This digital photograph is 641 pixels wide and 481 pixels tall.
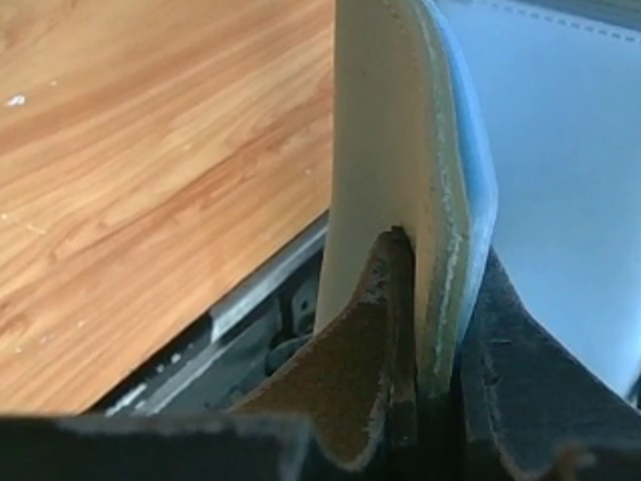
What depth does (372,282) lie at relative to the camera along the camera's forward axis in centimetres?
11.7

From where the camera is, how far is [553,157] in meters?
0.13

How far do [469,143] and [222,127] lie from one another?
1.005 ft

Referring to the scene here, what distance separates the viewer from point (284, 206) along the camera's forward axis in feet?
1.52

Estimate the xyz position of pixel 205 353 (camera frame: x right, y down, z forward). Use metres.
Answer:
(-0.054, 0.054, 0.443)

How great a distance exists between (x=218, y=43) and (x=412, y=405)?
0.32m

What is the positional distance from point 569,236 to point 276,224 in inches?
12.95

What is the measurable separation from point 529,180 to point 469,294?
1.62 inches

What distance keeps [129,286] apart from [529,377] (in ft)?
1.02

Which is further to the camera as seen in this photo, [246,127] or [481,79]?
[246,127]

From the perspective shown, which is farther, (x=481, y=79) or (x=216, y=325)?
(x=216, y=325)

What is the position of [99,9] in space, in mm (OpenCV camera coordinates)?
(-79, -85, 324)

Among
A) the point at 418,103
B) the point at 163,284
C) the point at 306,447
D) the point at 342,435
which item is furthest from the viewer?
the point at 163,284

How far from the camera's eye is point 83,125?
334mm

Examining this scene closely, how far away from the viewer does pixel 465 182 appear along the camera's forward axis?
101 millimetres

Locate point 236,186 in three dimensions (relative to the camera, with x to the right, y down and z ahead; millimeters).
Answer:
(-39, -26, 423)

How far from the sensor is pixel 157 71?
358 millimetres

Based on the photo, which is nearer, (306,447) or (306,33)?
(306,447)

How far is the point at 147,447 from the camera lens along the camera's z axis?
1.42 inches

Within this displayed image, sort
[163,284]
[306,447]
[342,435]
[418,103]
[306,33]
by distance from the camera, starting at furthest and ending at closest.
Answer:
1. [306,33]
2. [163,284]
3. [418,103]
4. [342,435]
5. [306,447]

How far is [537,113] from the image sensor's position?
130 millimetres

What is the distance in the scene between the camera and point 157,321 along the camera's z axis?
40.3cm

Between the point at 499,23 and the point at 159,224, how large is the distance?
0.28 metres
